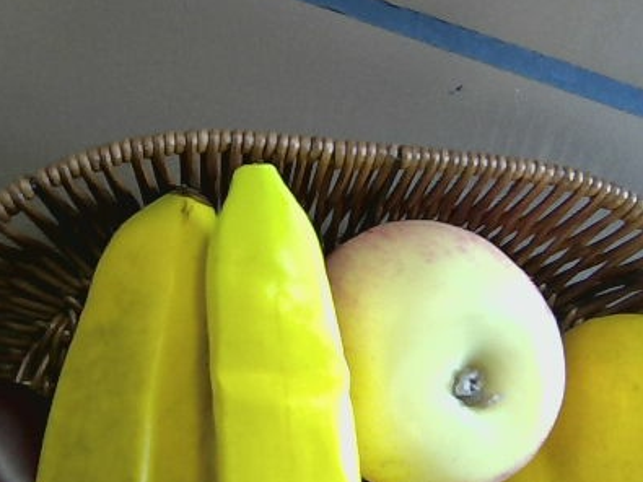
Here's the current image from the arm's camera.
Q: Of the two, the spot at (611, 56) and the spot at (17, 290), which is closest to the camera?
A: the spot at (17, 290)
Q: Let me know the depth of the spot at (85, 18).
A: 9.8 inches
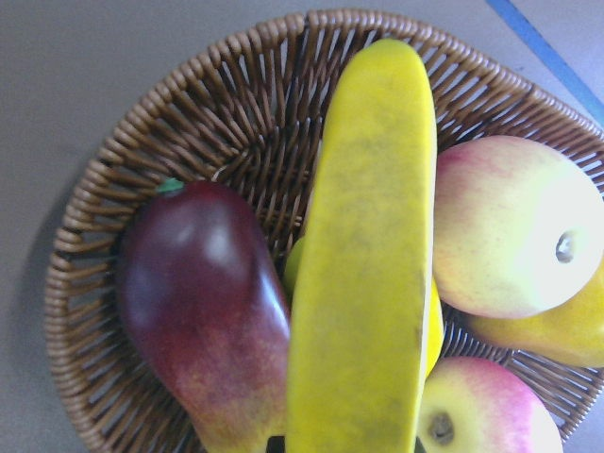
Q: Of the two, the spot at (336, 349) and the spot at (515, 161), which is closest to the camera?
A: the spot at (336, 349)
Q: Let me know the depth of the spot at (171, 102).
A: 5.6 inches
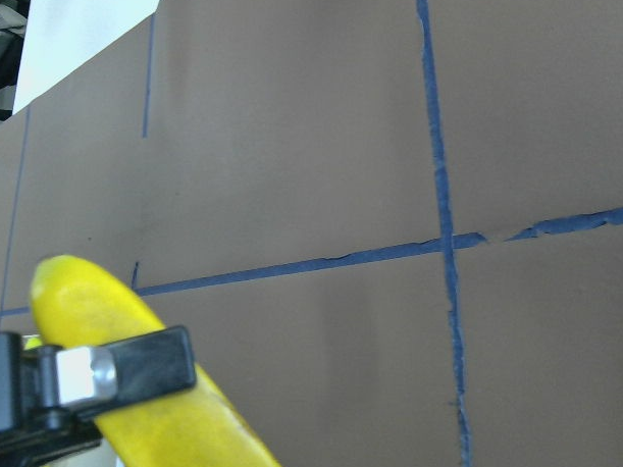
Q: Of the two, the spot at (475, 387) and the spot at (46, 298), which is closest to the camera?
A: the spot at (46, 298)
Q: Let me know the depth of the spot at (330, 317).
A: 15.5 inches
